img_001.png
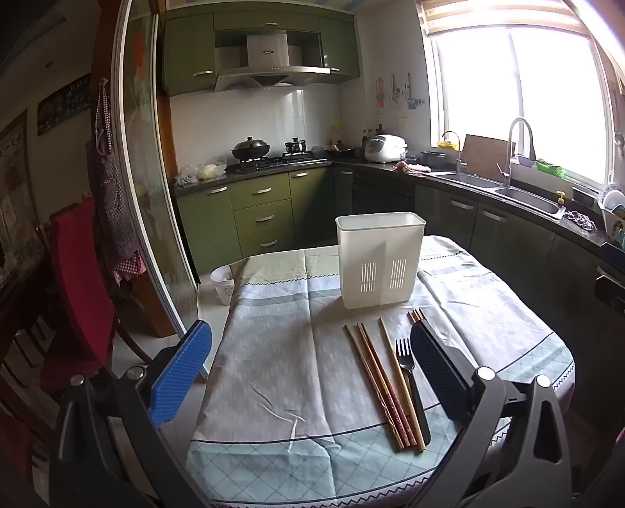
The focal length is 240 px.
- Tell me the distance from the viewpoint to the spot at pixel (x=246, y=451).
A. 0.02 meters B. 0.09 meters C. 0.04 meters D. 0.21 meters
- D
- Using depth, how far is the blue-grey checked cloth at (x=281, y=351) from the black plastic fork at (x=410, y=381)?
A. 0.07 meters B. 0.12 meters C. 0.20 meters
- C
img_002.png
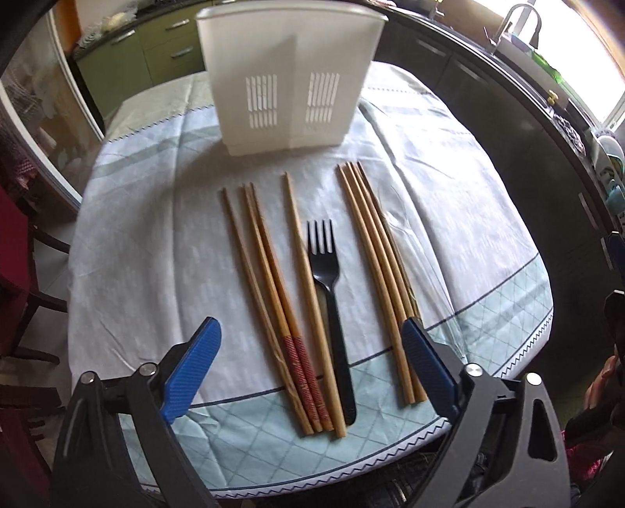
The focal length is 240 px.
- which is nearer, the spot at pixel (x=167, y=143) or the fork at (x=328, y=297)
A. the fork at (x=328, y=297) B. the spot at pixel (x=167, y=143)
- A
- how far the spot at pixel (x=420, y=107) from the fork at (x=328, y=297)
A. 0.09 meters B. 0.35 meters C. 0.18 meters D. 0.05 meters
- B
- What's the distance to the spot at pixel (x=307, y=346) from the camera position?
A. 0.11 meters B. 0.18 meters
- B
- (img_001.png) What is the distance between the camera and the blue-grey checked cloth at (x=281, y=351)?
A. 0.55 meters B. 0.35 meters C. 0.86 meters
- B
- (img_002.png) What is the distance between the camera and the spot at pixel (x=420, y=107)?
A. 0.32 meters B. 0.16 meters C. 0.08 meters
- A
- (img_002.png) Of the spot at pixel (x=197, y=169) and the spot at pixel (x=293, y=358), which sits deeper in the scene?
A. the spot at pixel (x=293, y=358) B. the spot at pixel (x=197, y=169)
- B
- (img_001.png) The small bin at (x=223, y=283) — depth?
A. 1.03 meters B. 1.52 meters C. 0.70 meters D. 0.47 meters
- B
